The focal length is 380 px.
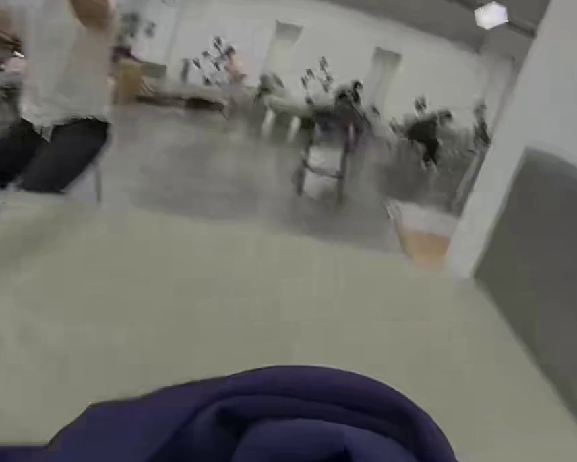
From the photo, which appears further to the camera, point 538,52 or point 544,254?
point 538,52

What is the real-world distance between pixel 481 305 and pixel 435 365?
1.009 ft

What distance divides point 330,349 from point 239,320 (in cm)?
14.3

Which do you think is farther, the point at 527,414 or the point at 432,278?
the point at 432,278

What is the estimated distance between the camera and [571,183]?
0.584m

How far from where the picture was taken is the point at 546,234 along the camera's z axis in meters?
0.625

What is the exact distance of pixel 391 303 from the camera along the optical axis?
69.4cm

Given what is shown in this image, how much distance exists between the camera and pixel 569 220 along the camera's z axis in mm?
566

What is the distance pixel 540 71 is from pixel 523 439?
1.164m

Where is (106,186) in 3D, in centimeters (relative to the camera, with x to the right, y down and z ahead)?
(-131.8, -36.4, 265.1)

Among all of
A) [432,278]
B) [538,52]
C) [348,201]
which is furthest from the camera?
[348,201]

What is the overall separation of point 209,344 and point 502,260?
65.1 cm

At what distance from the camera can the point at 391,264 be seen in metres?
0.889

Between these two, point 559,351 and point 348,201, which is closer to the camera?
point 559,351

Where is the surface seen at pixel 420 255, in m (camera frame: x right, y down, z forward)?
(0.823, 0.146, 2.309)

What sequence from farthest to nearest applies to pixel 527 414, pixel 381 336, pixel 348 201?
pixel 348 201 → pixel 381 336 → pixel 527 414

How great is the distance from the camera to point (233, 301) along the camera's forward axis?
0.619 meters

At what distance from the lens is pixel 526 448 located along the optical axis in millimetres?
367

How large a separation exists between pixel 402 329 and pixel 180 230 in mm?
520

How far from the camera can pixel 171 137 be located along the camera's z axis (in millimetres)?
4654

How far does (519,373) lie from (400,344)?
0.724ft

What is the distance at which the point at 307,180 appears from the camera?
3.083m

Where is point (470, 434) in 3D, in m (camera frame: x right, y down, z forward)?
(0.218, 0.254, 0.392)
